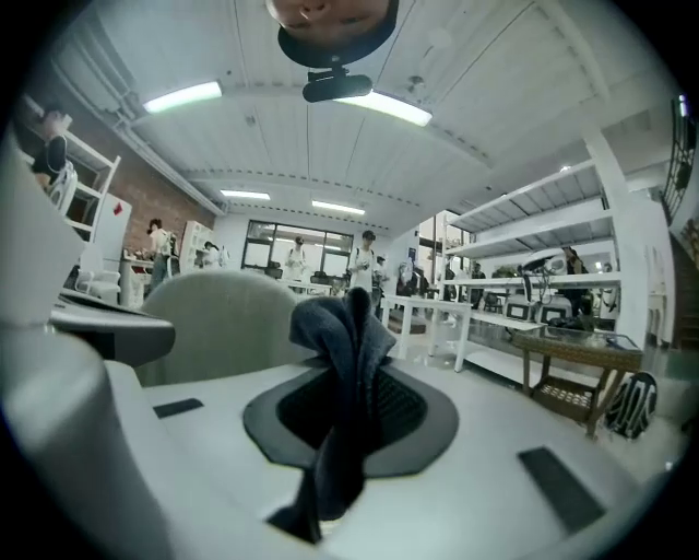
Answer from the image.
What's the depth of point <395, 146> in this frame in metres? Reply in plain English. About 2.10 m from the camera.
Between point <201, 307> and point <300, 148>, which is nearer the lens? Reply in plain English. Point <201, 307> is closer.
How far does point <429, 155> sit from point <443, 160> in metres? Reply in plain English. About 0.27 m, straight-line.
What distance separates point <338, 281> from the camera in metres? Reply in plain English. Point <338, 281> sits about 5.32 m away.
